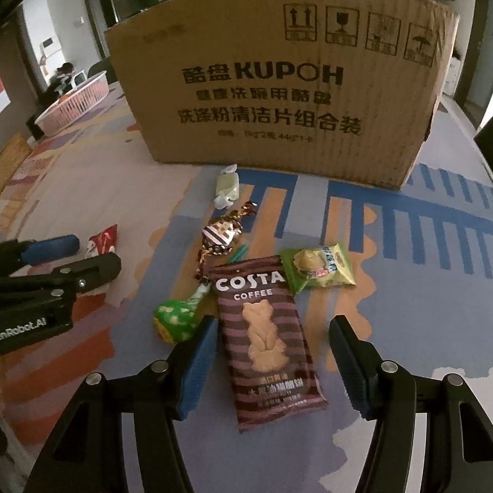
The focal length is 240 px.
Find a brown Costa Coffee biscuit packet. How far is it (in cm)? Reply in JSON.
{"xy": [275, 383], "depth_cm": 10.3}
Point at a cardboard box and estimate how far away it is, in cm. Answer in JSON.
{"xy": [323, 81], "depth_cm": 11.0}
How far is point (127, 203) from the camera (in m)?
0.188
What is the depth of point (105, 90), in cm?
42.7
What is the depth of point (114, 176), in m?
0.213
